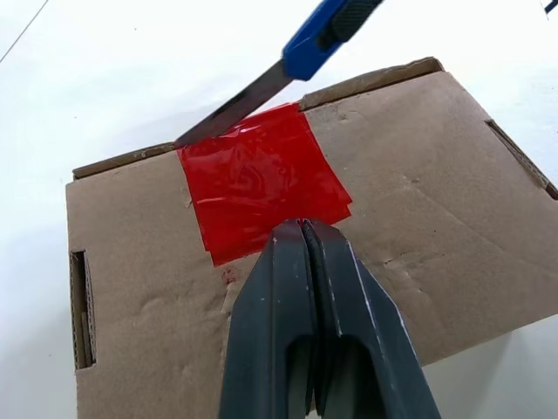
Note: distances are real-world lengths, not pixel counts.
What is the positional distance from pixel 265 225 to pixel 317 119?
0.05 metres

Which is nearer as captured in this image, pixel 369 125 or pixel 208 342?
pixel 208 342

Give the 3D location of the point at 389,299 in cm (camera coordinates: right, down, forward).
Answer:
(2.2, 1.8, 6.7)

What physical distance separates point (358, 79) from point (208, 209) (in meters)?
0.08

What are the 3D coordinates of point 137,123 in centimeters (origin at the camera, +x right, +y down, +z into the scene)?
(-8.8, -5.4, 21.6)

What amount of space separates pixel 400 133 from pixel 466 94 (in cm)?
3.4

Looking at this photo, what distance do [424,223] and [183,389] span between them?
3.31 inches

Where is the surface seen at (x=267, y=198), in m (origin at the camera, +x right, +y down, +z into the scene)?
(-0.003, -0.004, 0.118)

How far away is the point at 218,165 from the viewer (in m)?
0.13

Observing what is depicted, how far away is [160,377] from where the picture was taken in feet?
0.29

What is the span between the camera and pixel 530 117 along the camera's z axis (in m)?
0.20

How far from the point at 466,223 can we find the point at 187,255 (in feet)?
0.29

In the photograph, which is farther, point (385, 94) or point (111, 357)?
point (385, 94)

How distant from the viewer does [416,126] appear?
13.1 cm

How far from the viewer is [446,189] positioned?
11.4 centimetres

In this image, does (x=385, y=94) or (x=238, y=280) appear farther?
(x=385, y=94)

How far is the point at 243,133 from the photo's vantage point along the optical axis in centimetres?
13.3

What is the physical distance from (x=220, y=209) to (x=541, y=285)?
9.8 cm

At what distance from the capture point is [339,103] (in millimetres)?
140

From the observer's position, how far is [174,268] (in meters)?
0.10

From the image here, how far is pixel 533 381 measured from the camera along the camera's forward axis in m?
0.13
